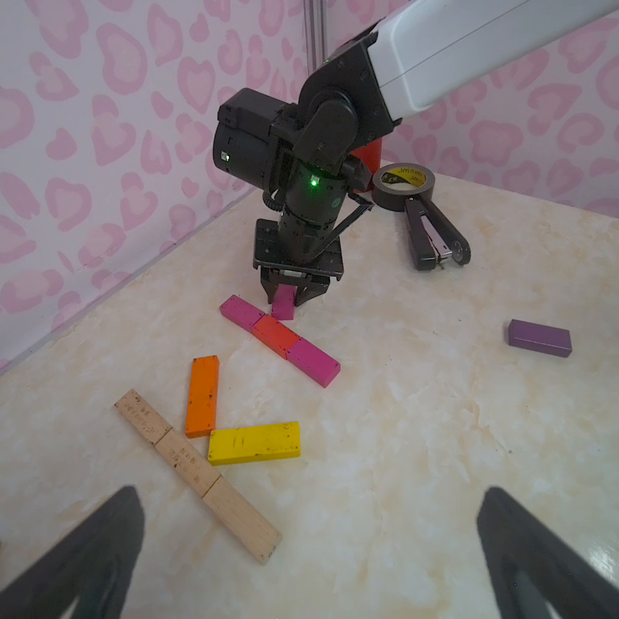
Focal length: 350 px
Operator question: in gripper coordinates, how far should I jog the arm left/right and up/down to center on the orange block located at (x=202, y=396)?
left by 4.7 inches and down by 6.6 inches
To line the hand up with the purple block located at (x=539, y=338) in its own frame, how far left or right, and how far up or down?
right by 10.2 inches and down by 4.6 inches
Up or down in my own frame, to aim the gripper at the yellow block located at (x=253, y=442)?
down
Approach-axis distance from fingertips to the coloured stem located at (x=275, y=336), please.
12.0 inches
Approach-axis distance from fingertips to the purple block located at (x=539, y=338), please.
10.6 inches
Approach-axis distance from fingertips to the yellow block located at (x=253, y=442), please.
7.4 inches
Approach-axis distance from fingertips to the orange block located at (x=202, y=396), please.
9.4 inches
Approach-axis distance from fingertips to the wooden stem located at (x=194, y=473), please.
6.5 inches
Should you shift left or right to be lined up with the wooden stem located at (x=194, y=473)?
left
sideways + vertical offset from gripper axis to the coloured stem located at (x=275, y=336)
left by 1.7 inches and down by 5.3 inches
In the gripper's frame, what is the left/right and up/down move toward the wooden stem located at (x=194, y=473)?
left by 4.3 inches and down by 7.6 inches
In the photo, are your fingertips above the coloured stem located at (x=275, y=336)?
no
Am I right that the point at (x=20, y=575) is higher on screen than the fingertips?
no
